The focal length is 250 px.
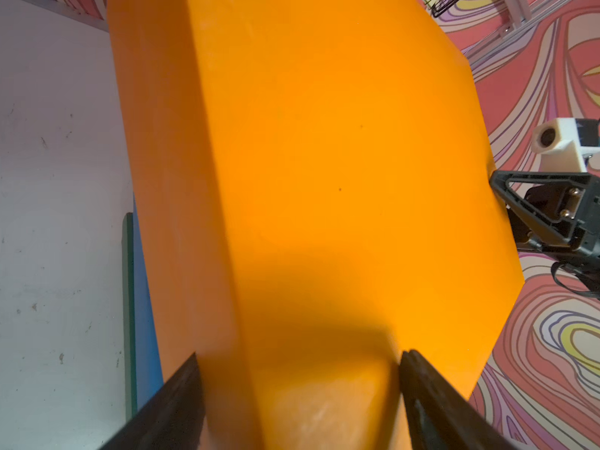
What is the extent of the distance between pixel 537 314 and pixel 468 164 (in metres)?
0.63

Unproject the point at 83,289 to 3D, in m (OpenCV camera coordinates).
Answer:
(-0.273, 0.076, 0.320)

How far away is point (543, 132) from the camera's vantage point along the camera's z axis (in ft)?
0.94

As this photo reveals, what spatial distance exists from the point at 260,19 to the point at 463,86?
0.823 ft

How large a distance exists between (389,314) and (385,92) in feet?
0.31

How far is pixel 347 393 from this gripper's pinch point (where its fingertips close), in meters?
0.02

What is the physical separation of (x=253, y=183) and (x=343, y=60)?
69 millimetres

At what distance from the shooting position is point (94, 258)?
334mm

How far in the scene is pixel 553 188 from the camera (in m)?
0.25

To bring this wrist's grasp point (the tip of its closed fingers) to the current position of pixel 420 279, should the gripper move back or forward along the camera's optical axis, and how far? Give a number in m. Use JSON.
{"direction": "forward", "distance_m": 0.020}

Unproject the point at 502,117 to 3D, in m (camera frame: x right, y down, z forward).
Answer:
(0.529, -0.261, 0.649)

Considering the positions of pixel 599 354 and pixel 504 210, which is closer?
pixel 504 210

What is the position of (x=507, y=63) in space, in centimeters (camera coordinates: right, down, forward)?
(53.6, -38.8, 63.8)

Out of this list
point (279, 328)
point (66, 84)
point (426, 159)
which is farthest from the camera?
point (66, 84)

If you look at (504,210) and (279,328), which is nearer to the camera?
(279,328)

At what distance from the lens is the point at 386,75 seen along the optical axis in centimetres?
12.3

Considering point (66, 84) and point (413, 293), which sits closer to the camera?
point (413, 293)

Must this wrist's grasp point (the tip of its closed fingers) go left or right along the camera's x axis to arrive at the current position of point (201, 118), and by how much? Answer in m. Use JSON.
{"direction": "left", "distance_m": 0.025}

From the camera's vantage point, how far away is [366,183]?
0.10 m

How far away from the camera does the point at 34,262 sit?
0.30 metres

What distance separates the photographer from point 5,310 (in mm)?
277

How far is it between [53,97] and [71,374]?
34.3cm

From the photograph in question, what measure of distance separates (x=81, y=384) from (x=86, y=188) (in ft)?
0.76

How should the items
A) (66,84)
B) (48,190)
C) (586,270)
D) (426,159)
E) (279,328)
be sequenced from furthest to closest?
(66,84) → (48,190) → (586,270) → (426,159) → (279,328)

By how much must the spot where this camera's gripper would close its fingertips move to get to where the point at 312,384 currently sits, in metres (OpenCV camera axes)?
(0.003, -0.009, -0.027)

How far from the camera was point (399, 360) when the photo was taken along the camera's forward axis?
94 millimetres

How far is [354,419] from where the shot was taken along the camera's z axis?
7.7cm
